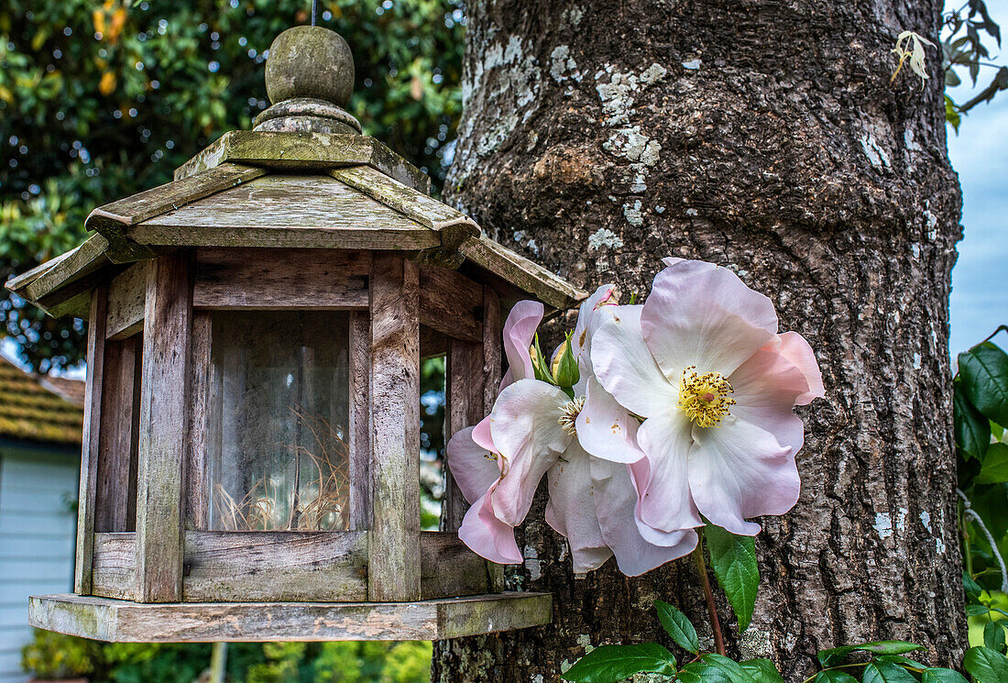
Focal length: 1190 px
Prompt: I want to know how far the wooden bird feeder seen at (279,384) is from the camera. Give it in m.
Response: 0.529 m.

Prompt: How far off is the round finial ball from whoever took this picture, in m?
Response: 0.567 m.

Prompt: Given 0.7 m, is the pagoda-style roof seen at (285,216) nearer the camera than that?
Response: Yes.

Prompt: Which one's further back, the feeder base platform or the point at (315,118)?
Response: The point at (315,118).

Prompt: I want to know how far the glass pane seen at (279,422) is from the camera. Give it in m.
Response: 0.525 m.

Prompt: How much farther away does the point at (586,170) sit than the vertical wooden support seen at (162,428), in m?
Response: 0.095 m.

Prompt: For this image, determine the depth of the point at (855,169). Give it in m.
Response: 0.585 m.

